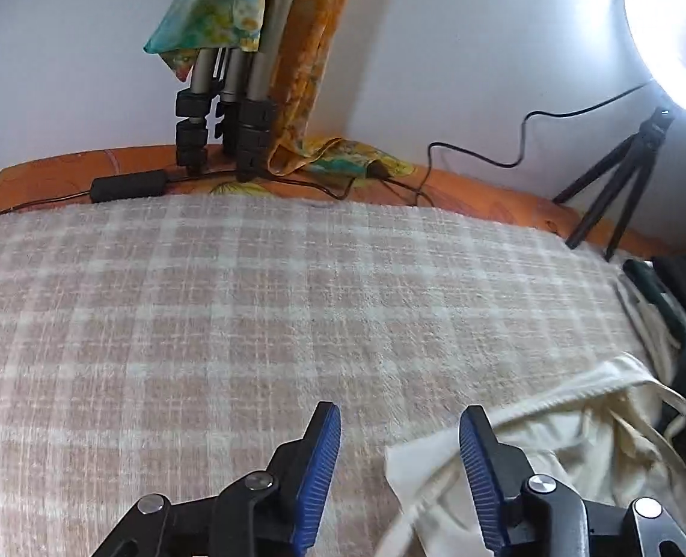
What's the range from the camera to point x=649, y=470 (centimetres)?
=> 18.7 centimetres
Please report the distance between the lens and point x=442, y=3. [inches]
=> 9.5 inches
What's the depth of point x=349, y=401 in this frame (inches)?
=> 7.7 inches
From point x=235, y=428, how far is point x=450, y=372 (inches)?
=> 5.3 inches
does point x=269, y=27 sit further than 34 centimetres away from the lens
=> no
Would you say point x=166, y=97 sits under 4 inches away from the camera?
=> no
